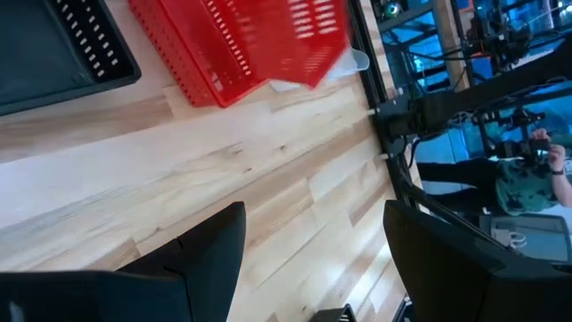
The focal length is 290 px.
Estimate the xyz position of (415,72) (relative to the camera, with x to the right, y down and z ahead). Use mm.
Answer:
(1296, -886, 2897)

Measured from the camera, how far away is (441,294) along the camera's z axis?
0.072m

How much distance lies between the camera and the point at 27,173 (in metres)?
0.221

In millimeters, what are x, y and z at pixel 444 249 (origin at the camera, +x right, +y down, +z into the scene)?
(39, 22, 70)

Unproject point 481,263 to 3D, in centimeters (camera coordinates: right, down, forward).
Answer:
(4.2, 2.2, 6.1)

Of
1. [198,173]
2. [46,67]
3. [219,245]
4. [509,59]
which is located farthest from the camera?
[509,59]

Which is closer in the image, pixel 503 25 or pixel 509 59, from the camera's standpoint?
pixel 503 25

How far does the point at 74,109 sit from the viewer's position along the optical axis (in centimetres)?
25.0

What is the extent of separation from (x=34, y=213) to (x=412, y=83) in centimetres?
319.7

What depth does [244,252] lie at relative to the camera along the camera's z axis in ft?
1.172

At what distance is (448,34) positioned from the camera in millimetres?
1712

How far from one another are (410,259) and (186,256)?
64 mm

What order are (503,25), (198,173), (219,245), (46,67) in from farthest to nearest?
(503,25), (198,173), (46,67), (219,245)

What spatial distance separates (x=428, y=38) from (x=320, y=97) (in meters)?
2.788

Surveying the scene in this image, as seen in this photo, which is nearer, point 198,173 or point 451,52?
point 198,173

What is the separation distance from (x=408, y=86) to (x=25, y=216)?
10.387 feet

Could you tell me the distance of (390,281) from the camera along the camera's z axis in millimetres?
619

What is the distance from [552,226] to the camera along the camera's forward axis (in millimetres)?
2589

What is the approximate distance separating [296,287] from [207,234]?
0.375 meters

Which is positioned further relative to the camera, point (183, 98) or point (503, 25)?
point (503, 25)

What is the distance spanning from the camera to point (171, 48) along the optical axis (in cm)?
28.7

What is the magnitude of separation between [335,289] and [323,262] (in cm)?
5.5

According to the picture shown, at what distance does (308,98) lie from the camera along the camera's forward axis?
50.7cm
